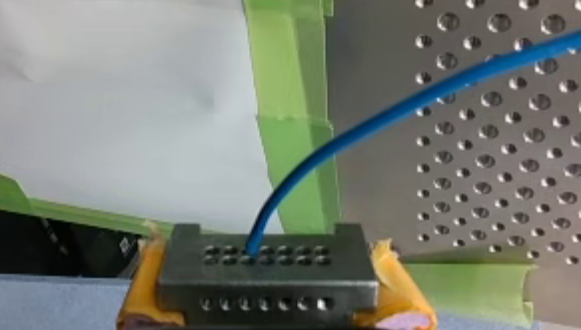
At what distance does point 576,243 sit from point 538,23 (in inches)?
5.56

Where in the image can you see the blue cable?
(448, 87)

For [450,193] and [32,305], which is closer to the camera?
[450,193]

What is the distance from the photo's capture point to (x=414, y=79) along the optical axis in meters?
0.289

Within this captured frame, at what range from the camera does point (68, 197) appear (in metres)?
0.480

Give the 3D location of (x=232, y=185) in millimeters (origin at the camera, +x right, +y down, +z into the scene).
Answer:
(-38, 13, 394)

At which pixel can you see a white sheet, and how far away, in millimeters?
(100, 93), 380 millimeters

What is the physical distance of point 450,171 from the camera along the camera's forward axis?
0.325 metres

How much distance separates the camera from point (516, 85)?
278 mm

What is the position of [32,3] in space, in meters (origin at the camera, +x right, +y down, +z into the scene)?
(-0.151, -0.095, 0.349)

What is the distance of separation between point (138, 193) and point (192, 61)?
0.492ft

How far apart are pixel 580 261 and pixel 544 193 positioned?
5.8cm

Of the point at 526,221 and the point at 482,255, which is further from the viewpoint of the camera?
the point at 482,255

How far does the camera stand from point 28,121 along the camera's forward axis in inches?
17.14

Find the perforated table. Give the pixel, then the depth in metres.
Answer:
(550, 171), 0.305 metres

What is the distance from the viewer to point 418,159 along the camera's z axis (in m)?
0.326

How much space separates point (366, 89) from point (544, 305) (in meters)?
0.192

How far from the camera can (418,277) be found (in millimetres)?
393

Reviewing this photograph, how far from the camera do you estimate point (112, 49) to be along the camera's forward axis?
1.139 ft

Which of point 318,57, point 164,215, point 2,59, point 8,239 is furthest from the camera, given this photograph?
point 8,239
